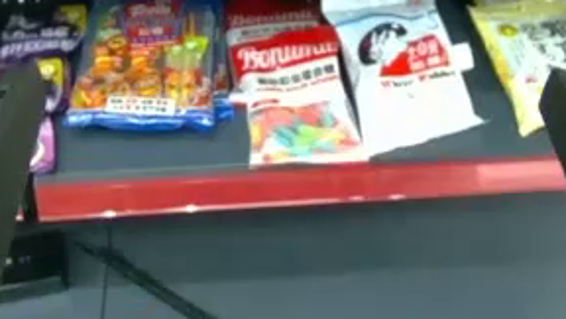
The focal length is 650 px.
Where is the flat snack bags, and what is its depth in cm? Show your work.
Position in the image: (152, 75)
Edge pixels: (79, 56), (225, 56)
Apparent span = 225 − 79 = 146 px
Actual span ≈ 16.4 cm
Distance from the camera = focal length × actual span ÷ apparent span = 650 × 16.4 ÷ 146 = 73.0 cm
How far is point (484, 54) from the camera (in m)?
0.761
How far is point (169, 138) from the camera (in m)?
0.677
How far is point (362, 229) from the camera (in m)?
1.063
